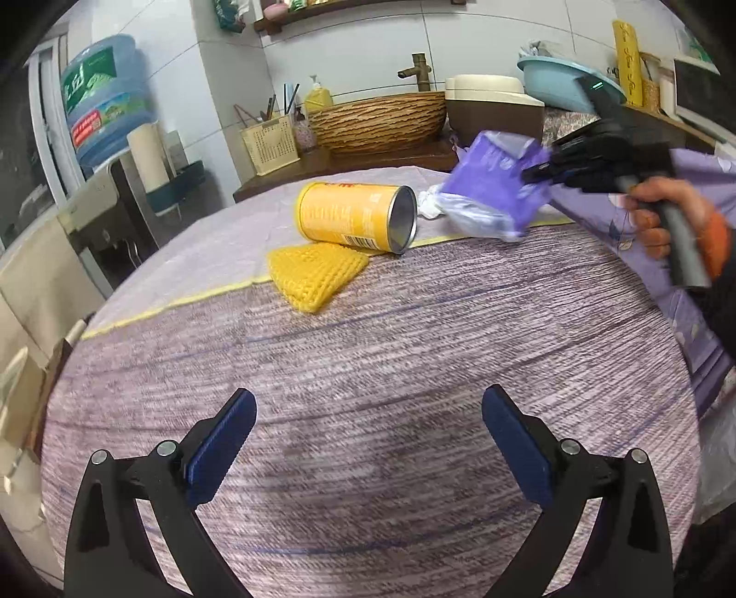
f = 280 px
Q: quick q: the yellow can under 0.1 m from the cam? Yes or no?
A: No
Q: Point to a crinkled purple plastic pack.
A: 495,193
Q: Do you see a round table anywhere? Yes or no?
A: Yes
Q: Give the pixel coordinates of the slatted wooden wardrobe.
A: I don't see the slatted wooden wardrobe anywhere in the frame.
Q: At which pixel can you see the woven basin, and how far away, in m?
A: 377,120, 0.530 m
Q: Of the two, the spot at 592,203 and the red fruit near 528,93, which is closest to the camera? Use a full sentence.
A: The camera can't see the red fruit from here.
Q: How far from the spot at 497,216 is the spot at 403,432, in m? Use a full sentence.
A: The direct distance between the spot at 403,432 and the spot at 497,216 works out to 0.205 m.
